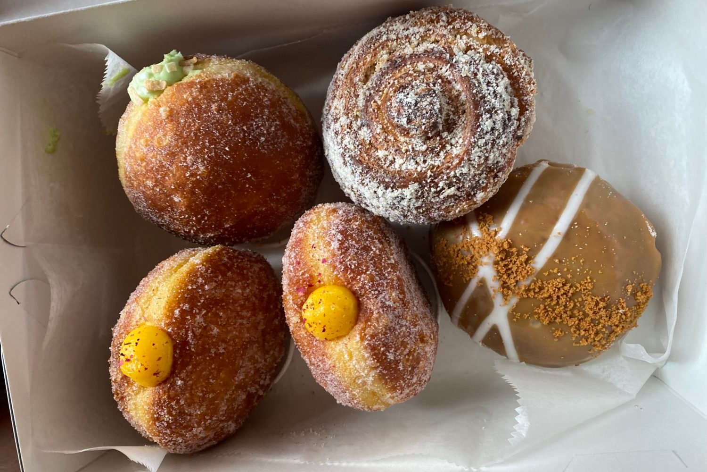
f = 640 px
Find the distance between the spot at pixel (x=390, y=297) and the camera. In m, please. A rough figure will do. 0.25 m
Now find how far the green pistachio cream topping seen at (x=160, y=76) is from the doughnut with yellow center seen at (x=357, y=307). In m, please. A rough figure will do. 0.13 m
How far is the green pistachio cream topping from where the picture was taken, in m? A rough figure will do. 0.27 m
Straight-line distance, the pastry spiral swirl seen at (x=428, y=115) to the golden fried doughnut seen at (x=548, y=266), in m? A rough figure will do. 0.09 m
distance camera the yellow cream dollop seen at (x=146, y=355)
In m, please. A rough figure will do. 0.25 m
